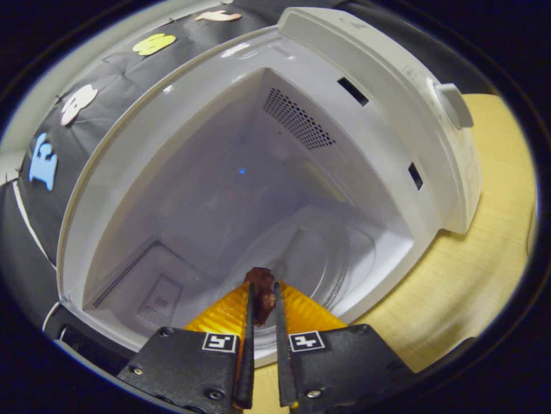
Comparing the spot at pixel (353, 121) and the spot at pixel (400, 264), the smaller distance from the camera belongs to the spot at pixel (353, 121).
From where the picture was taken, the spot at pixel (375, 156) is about 11.1 cm away.
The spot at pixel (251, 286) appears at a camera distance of 13.6 cm.
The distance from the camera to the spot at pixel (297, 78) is 8.8 cm.
